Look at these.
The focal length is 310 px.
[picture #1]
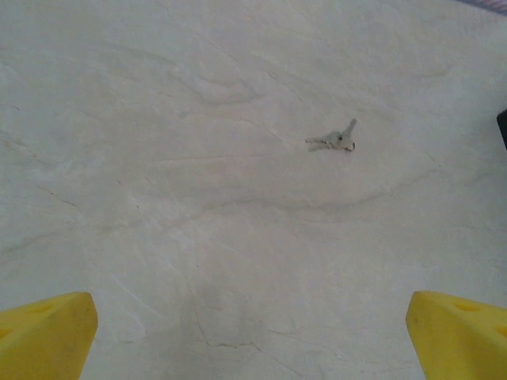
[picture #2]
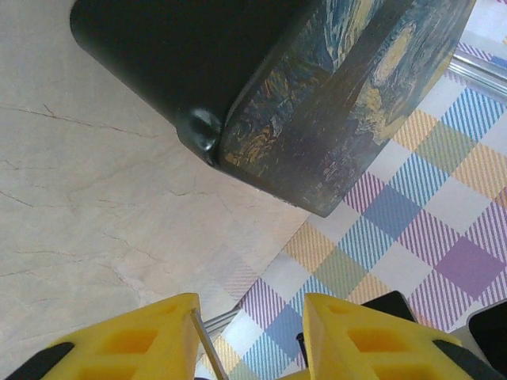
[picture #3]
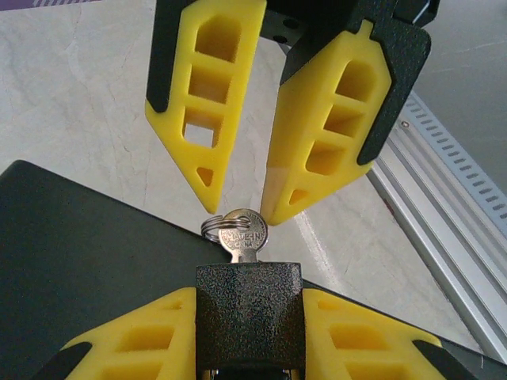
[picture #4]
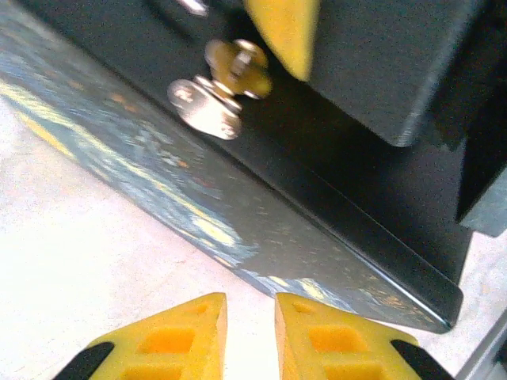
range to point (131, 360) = 5.7 centimeters.
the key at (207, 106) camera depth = 9.5 centimeters.
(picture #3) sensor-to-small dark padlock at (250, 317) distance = 8.1 centimeters.
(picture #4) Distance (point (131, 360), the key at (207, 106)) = 6.9 centimeters.
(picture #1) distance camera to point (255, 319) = 25.0 centimeters.
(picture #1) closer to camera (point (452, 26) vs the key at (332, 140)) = The key at (332, 140).
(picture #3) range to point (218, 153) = 9.0 centimeters.
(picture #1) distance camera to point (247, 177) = 29.0 centimeters.
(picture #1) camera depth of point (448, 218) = 30.5 centimeters.
